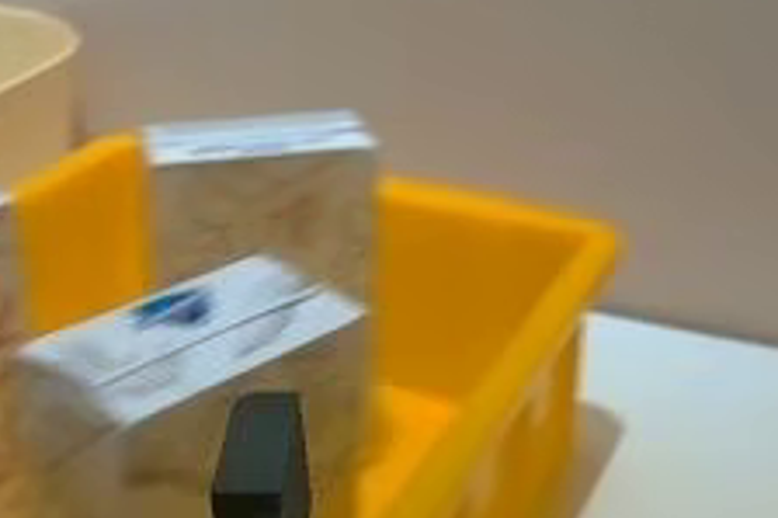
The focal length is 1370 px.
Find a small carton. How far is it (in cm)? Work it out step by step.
Position in the image: (283, 189)
Opposite edges: (151, 206), (373, 206)
Size in pixels = 373 - 151 = 222 px
Actual size ≈ 5.9 cm
Distance from the camera = focal length × actual size / size in pixels = 1370 × 5.9 / 222 = 36.4 cm
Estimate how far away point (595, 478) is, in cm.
41.7
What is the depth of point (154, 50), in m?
0.55
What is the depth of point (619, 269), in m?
0.51
